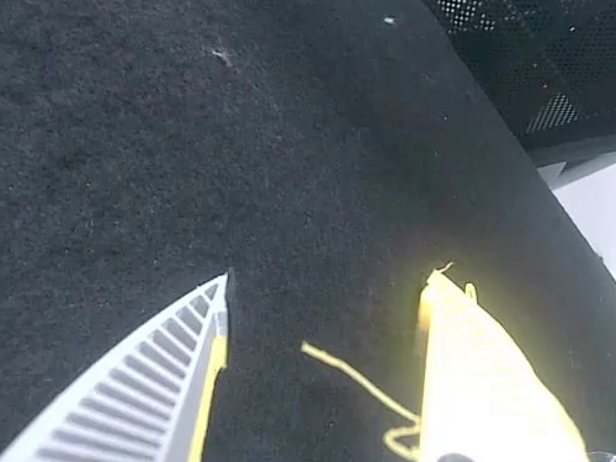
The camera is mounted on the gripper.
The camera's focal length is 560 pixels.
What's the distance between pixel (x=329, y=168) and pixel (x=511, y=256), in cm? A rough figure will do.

14cm

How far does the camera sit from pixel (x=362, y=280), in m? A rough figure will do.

Somewhere near 0.26m.

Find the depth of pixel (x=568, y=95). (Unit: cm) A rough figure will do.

Pixel (x=568, y=95) sits about 43cm away.

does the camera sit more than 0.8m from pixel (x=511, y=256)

nope

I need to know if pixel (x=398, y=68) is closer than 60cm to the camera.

yep

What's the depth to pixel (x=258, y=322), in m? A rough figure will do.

Its depth is about 0.21m.

